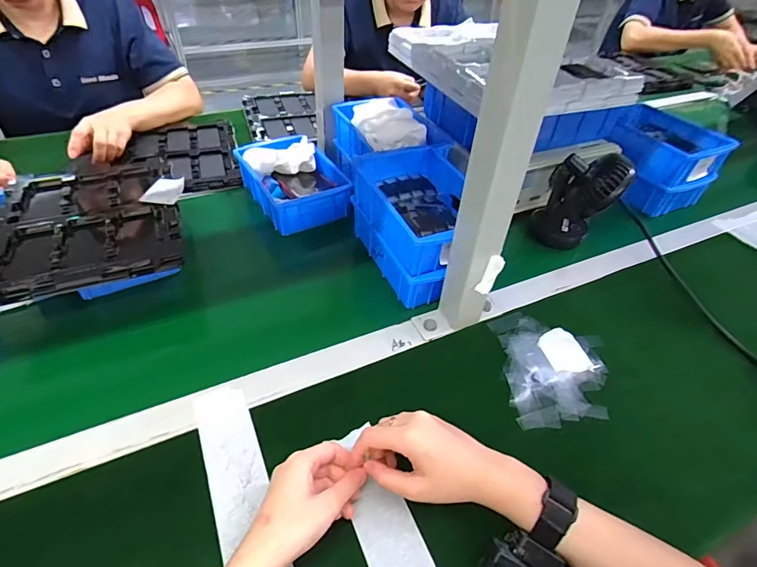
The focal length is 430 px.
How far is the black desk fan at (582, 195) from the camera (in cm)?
70.0
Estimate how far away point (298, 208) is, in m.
0.704
